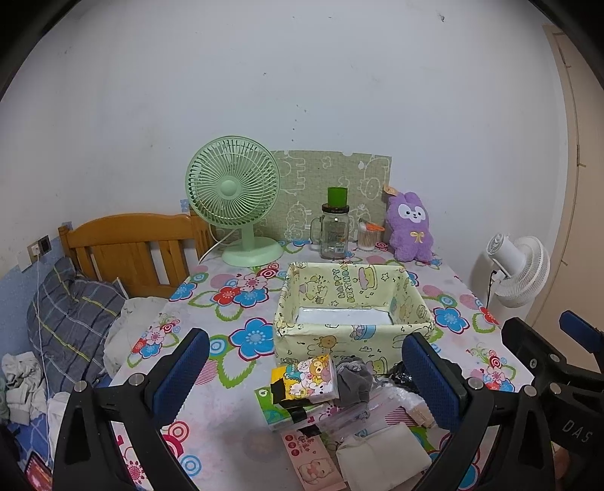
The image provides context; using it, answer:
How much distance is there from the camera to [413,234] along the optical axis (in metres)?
0.60

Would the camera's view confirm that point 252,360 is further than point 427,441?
Yes

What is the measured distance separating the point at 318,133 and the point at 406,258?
0.45 meters

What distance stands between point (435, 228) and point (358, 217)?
0.968 ft

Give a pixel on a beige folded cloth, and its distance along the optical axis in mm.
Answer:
(381, 456), 168 mm

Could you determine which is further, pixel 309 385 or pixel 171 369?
pixel 309 385

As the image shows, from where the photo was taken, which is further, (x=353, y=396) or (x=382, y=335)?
(x=382, y=335)

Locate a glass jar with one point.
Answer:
(334, 234)

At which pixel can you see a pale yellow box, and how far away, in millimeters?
[352, 301], 403 millimeters

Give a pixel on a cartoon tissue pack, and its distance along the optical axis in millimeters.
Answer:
(310,379), 230 millimeters

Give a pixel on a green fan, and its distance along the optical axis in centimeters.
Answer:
(233, 196), 46.7 centimeters

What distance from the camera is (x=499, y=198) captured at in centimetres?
66.0

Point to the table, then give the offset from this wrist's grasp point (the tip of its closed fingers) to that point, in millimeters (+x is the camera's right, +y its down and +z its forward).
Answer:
(227,423), offset (-95, 160, 94)

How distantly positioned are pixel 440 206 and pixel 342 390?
720mm

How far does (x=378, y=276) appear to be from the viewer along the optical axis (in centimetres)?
38.3

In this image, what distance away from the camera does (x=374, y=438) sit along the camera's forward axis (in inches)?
7.54

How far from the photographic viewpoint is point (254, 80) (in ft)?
1.72

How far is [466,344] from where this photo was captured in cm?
32.2

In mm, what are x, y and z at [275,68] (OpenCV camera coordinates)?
(-86, -585, 507)

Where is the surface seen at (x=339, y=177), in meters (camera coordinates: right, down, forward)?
(0.107, -0.265, 0.669)

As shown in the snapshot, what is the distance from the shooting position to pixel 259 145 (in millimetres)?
438

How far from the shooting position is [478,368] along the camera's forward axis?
270 mm

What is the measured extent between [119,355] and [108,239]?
586mm
